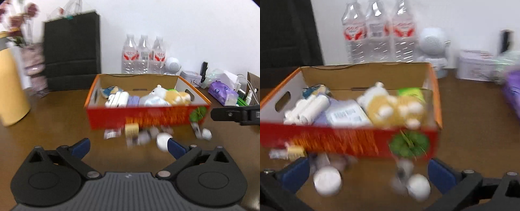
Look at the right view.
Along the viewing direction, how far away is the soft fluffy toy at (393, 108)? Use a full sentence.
The z-distance from the camera to the soft fluffy toy at (393, 108) is 33.1 cm.
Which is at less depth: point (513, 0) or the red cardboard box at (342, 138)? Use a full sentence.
Weighing point (513, 0) against the red cardboard box at (342, 138) for camera distance, the nearer is the red cardboard box at (342, 138).
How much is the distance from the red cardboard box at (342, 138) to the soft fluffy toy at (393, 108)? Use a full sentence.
Measured point to point, the red cardboard box at (342, 138) and the soft fluffy toy at (393, 108) are 9.9 cm apart.
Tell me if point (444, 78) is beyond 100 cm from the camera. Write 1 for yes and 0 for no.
0
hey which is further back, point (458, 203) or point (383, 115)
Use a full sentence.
Given point (458, 203) and point (383, 115), the farther one from the lens is point (383, 115).
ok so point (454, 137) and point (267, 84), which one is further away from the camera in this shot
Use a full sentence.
Between point (454, 137) and point (267, 84), the greater distance from the camera belongs to point (267, 84).
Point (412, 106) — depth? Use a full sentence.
From the viewpoint of this photo, point (412, 106) is 33.4 cm away.
